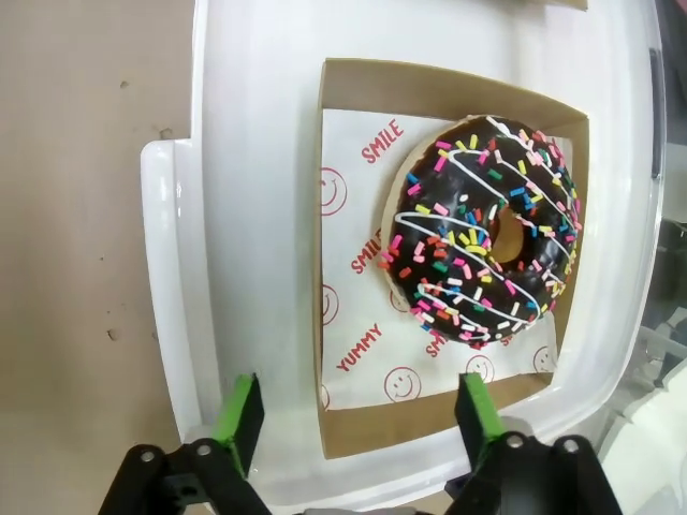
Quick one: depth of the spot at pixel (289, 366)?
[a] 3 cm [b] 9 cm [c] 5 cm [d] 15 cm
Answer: d
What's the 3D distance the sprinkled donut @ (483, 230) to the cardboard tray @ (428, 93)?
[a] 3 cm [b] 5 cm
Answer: b
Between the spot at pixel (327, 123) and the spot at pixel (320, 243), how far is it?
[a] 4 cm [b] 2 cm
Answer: a
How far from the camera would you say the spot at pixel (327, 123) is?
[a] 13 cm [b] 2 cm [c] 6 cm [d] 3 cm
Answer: a
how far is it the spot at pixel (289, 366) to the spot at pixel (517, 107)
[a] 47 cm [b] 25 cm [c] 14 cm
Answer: c
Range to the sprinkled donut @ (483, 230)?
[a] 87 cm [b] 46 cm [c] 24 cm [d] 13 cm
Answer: d
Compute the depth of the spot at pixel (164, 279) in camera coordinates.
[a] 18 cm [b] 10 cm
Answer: b
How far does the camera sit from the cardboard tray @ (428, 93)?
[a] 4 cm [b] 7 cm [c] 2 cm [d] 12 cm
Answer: d
